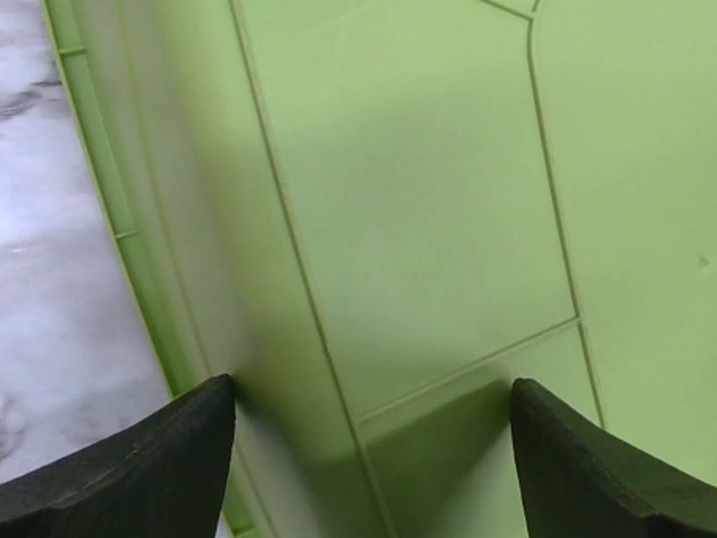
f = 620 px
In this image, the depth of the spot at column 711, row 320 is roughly 0.165 meters.
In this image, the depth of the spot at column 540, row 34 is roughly 0.141 meters.
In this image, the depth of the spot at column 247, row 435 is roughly 0.155 meters.
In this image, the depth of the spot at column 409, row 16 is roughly 0.129 meters.
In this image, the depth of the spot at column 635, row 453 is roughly 0.093 meters.
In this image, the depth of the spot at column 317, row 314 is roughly 0.127 meters.
